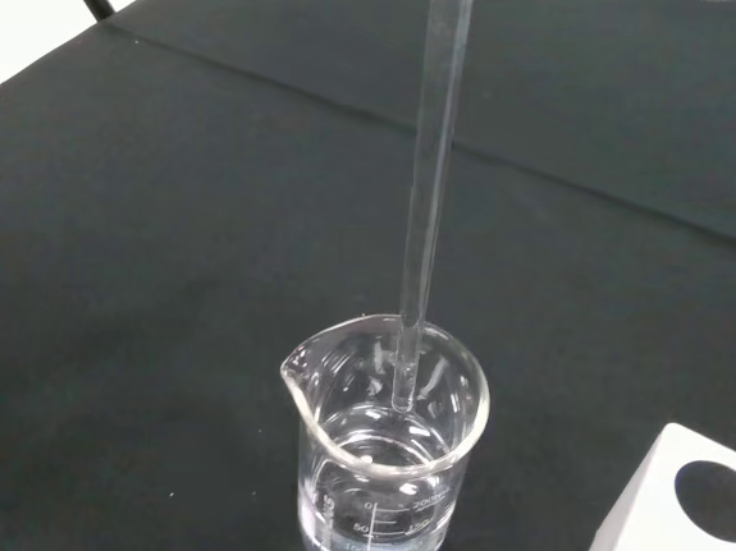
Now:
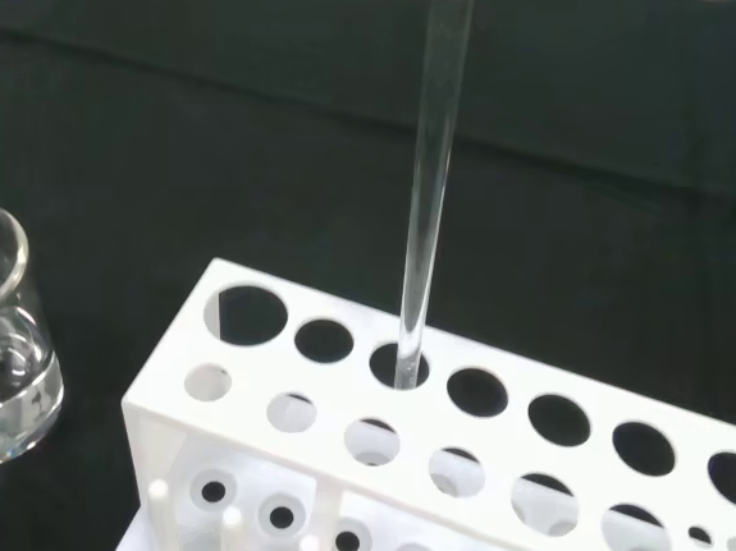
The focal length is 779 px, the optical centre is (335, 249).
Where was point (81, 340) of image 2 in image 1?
hidden
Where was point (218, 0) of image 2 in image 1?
[551, 92]
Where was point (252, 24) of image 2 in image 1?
[590, 121]
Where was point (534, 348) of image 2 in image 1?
out of view
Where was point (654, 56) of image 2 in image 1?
out of view
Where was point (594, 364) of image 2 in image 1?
out of view
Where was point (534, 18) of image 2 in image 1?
out of view
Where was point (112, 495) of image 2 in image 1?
out of view
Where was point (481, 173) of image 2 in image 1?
out of view
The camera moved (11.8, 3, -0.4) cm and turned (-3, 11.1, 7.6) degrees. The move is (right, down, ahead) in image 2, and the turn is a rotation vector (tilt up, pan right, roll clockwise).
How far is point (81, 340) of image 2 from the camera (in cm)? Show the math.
In image 1: hidden, so can't triangulate
Estimated depth ≈ 38.0 cm
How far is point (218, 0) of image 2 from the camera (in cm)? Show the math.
In image 1: (551, 92)
Lens distortion: small
Without the rotation = (551, 92) rotated by (3, -11.1, -7.6) degrees = (372, 38)
Parallax in x = 372 − 218 = 154 px
Pixels from centre = 372 − 335 = 37 px
Depth = (focal length × move right − pixels from centre × move ahead) ÷ parallax = (779 × 11.8 − 37 × (-0.4)) ÷ 154 = (9192.2 − (-14.8)) ÷ 154 = 9207 ÷ 154 = 59.8 cm
